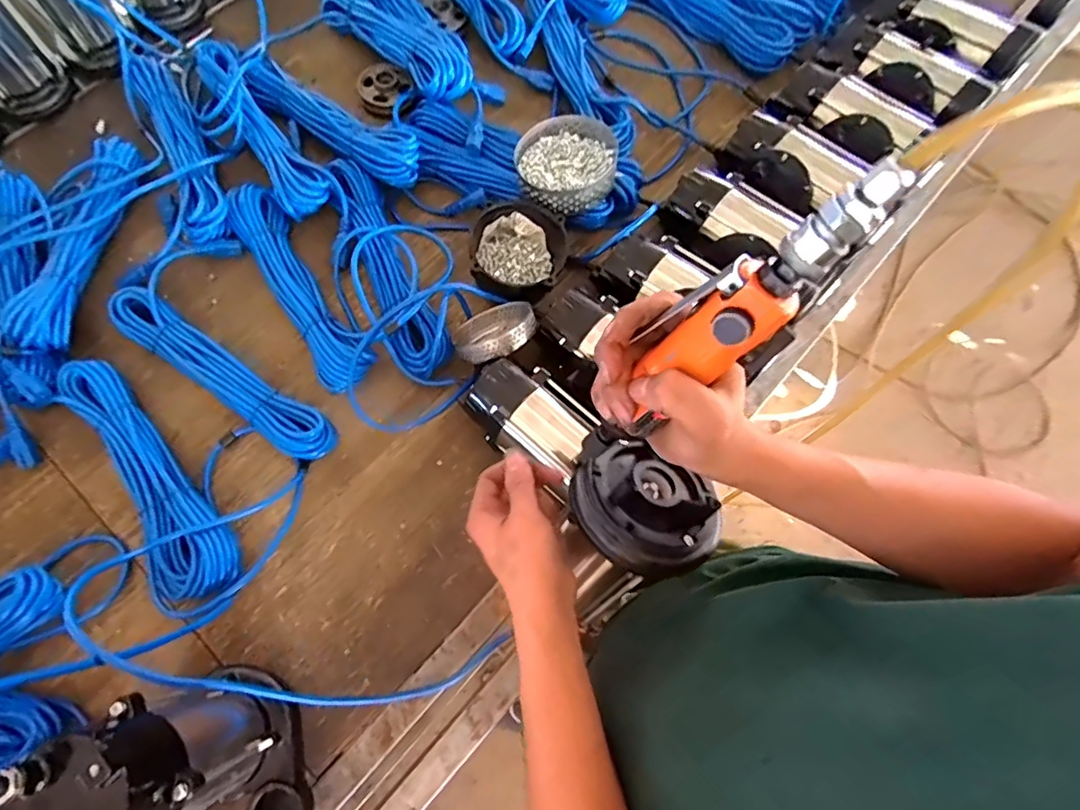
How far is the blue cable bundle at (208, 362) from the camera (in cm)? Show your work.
Endpoints: (112, 295), (331, 452)
True span ≈ 33.9 cm
Apparent span = sqrt((331 - 112)^2 + (452 - 295)^2) = 269 px
Focal length ≈ 530 px
Distance from the camera = focal length * true span / apparent span = 530 * 33.9 / 269 = 66.8 cm
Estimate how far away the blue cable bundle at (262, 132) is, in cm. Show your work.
Endpoints: (198, 47), (320, 208)
True span ≈ 29.0 cm
Apparent span = sqrt((320 - 198)^2 + (208 - 47)^2) = 202 px
Distance from the camera = focal length * true span / apparent span = 530 * 29.0 / 202 = 76.1 cm
